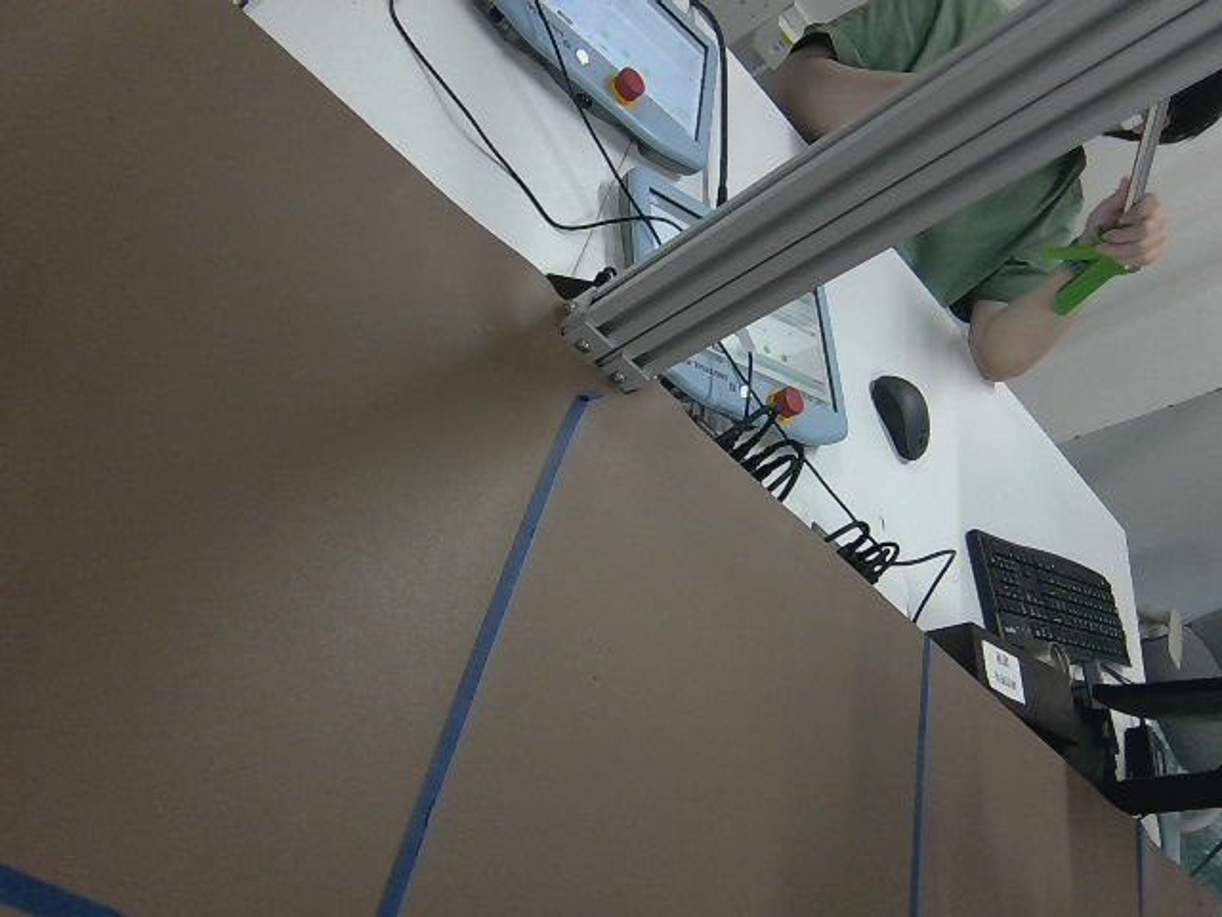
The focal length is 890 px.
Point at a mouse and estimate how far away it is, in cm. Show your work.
Location: (902, 405)
Endpoints: (887, 377), (923, 451)
Size in the image = √((923 - 887)² + (451 - 377)²) = 82 px
True size ≈ 10.0 cm
Depth = focal length × true size / size in the image = 890 × 10.0 / 82 = 108.5 cm
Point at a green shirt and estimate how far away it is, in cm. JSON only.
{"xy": [978, 256], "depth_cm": 133.4}
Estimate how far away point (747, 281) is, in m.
0.494
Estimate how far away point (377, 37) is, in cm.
69.3
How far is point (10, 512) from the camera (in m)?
0.326
